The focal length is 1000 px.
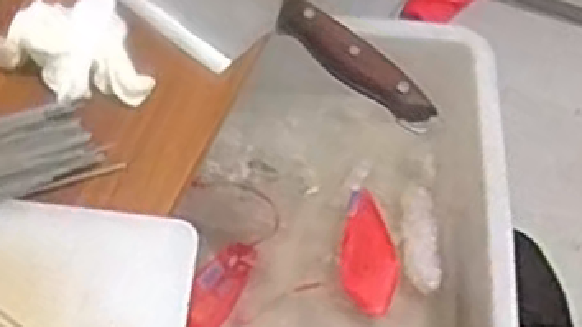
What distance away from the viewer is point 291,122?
2.952 feet

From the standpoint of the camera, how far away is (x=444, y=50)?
2.827 feet

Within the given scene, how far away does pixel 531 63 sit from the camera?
98.1cm

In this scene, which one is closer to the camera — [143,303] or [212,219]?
[143,303]

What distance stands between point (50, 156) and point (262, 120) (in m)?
0.340

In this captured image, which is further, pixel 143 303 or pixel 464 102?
pixel 464 102

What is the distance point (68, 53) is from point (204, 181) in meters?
0.282

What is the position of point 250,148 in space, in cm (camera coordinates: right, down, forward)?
(-3.6, -1.3, 88.4)

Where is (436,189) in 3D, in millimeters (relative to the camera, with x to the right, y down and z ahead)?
(126, 23, 876)

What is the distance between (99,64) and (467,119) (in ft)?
1.228

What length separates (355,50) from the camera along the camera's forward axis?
2.061 feet

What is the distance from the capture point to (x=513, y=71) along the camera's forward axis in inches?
38.28

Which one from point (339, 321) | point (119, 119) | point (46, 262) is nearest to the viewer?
point (46, 262)

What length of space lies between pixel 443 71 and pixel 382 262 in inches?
6.82

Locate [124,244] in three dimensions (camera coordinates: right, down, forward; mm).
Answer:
(-93, 45, 559)

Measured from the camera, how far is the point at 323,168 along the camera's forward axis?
89.8 cm

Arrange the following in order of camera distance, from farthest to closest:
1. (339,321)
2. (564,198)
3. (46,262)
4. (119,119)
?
(564,198), (339,321), (119,119), (46,262)

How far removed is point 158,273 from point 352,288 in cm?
29.7

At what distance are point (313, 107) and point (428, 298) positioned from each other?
0.197m

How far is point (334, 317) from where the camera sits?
0.823 meters

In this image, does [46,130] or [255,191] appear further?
[255,191]

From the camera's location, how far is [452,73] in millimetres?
867

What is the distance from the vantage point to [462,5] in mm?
1016
